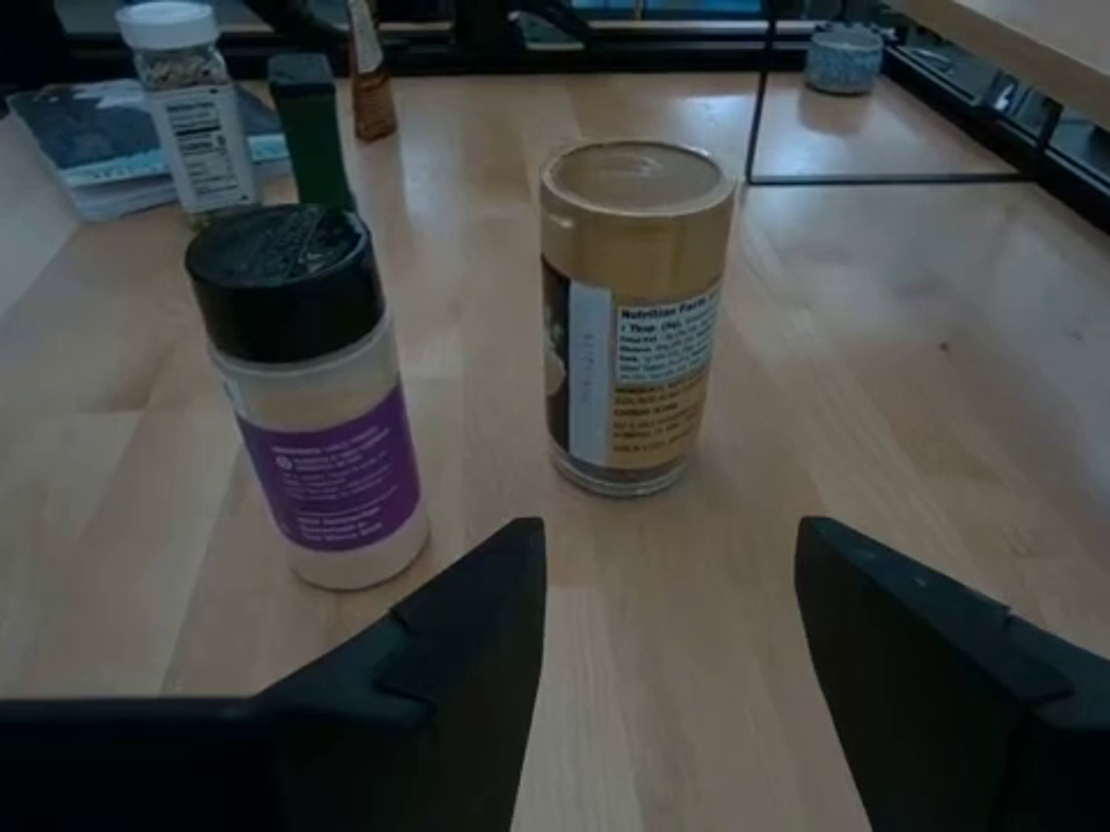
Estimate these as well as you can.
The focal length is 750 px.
Okay, and how long is the tan-lidded jar at column 637, row 195? Use cm.
Answer: Probably 12.0 centimetres.
Would you mind estimating how wide the tan-lidded jar at column 637, row 195 is? Use cm.
Answer: Best guess: 5.4 centimetres.
depth from camera for the tan-lidded jar at column 637, row 195
Use cm.
Answer: Its depth is about 22.3 centimetres.
